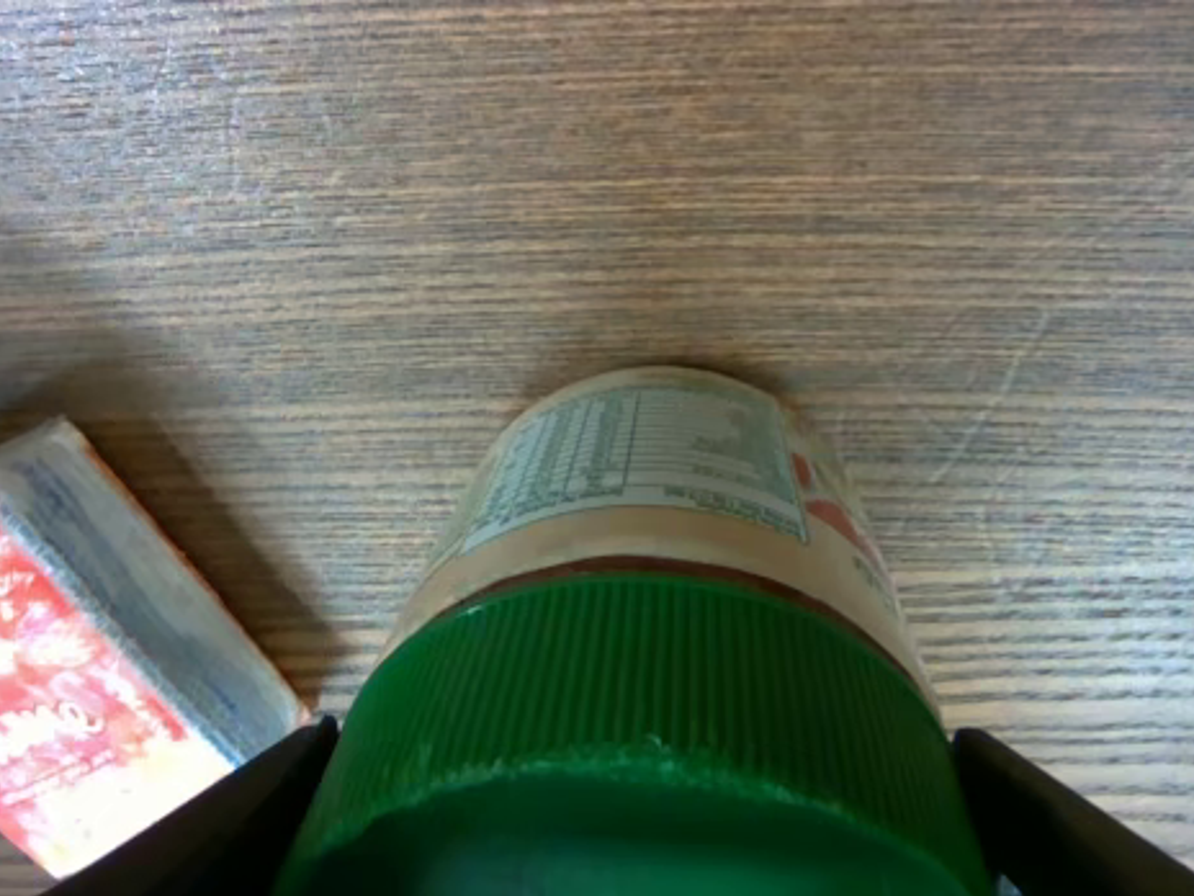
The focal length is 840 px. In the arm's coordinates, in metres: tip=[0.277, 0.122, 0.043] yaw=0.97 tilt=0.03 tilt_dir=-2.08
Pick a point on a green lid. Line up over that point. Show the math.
Green lid: at (642, 750)
Spot straight below the gripper: (654, 526)
Gap right in the image ≈ 0.002 m
Gap up in the image ≈ 0.028 m (as if seen from straight overhead; perspective puts the point's pixel below the landing spot)
Image right, in the arm's axes = (cos(yaw), sin(yaw)) = (cos(0.97), sin(0.97)) = (0.565, 0.825)
Image up, in the arm's axes = (-sin(yaw), cos(yaw)) = (-0.825, 0.565)
Move = gap right · image right + gap up · image up = 0.002 · (0.565, 0.825) + 0.028 · (-0.825, 0.565) = (-0.022, 0.017) m
Target = tip + move = (0.277, 0.122) + (-0.022, 0.017) = (0.255, 0.139) m
Distance to move = √((-0.022)² + 0.017²) = 0.028 m
Lined up before the move (within 0.02 m)? 0.028 ≥ 0.02, so no
